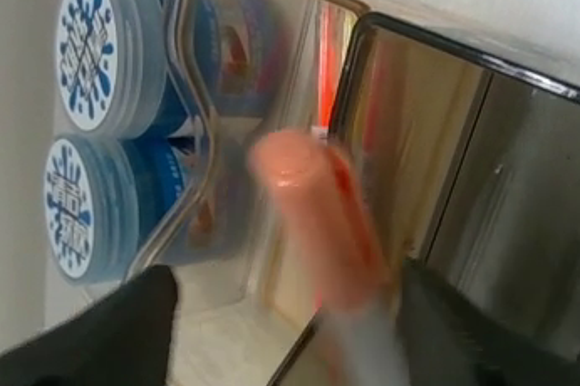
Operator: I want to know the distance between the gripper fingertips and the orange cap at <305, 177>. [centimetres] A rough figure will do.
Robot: 2
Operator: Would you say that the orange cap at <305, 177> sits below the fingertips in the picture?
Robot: no
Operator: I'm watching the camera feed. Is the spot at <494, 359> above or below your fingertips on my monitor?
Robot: below
